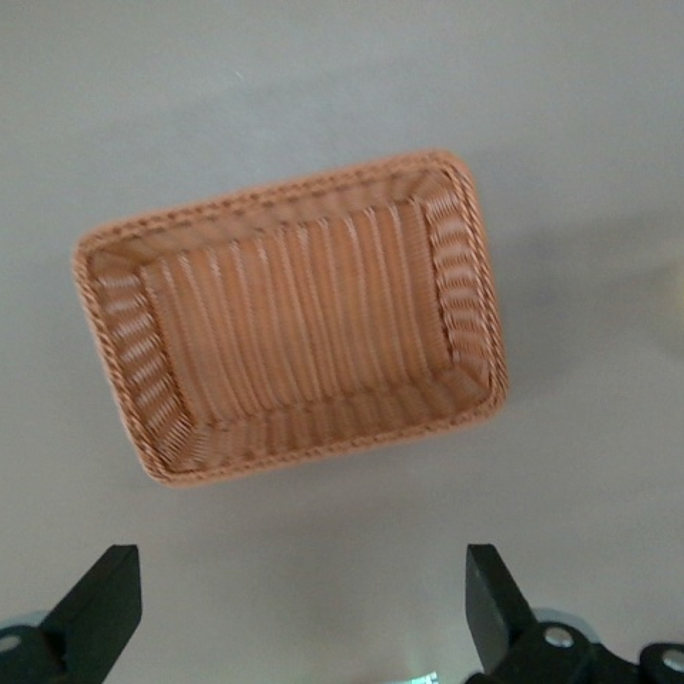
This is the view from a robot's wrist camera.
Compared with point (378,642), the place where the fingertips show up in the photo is higher.
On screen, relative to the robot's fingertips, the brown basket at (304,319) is higher.
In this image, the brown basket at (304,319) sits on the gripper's left.
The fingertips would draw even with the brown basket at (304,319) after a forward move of 37.3 centimeters.
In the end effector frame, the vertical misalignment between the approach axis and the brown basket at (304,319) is 5.7 centimeters up.
